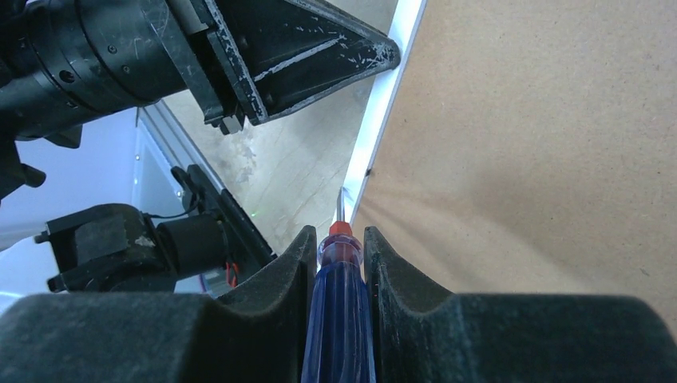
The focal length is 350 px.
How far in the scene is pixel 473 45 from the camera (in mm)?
167

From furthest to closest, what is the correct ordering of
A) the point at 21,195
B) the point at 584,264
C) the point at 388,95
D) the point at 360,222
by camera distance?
1. the point at 21,195
2. the point at 360,222
3. the point at 388,95
4. the point at 584,264

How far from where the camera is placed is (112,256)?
0.278m

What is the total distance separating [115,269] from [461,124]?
278mm

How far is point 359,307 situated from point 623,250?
113 millimetres

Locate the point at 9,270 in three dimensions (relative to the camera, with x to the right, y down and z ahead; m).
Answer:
(-0.252, 0.055, 0.257)

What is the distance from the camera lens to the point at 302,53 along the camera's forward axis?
0.171 m

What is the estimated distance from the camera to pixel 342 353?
9.9 cm

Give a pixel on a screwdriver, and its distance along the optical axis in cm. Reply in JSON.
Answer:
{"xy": [339, 303], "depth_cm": 11.1}

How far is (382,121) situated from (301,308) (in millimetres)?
149

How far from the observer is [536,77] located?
15.1 cm

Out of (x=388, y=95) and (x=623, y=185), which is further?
(x=388, y=95)

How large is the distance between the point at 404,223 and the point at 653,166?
12.1 centimetres

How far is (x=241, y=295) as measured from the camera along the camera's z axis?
7.5cm

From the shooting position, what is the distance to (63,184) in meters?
0.530

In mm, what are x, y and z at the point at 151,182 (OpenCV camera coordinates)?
(-308, -24, 547)

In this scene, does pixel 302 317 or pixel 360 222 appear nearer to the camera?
pixel 302 317

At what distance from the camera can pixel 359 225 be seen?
0.808 ft
